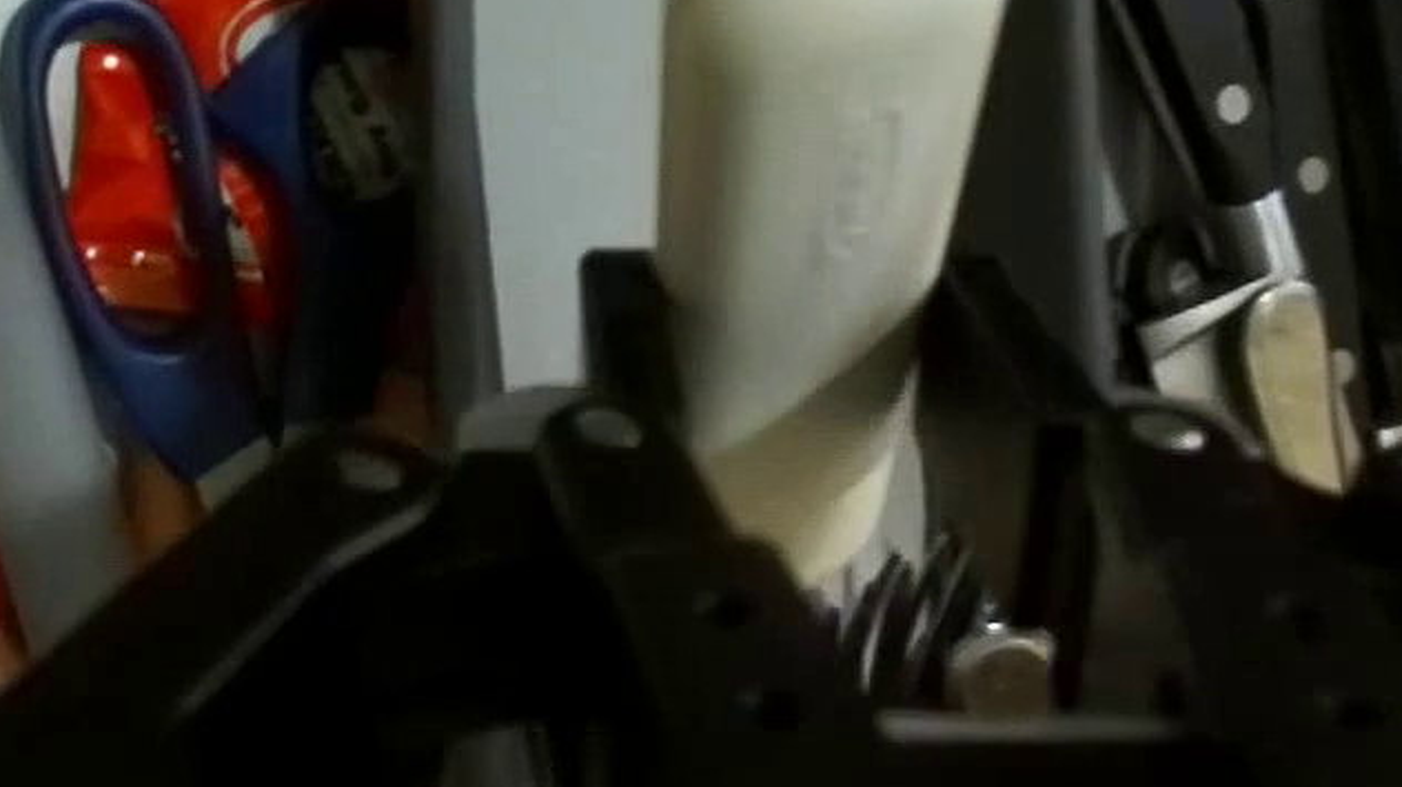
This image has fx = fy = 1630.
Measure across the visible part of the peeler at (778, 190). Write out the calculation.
Real size: about 2.9 cm
Endpoints: (660, 163), (950, 230)
Apparent size = sqrt((950 - 660)^2 + (230 - 163)^2) = 298 px
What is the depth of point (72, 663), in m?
0.099
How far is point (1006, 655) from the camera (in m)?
0.296
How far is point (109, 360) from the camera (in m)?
0.251
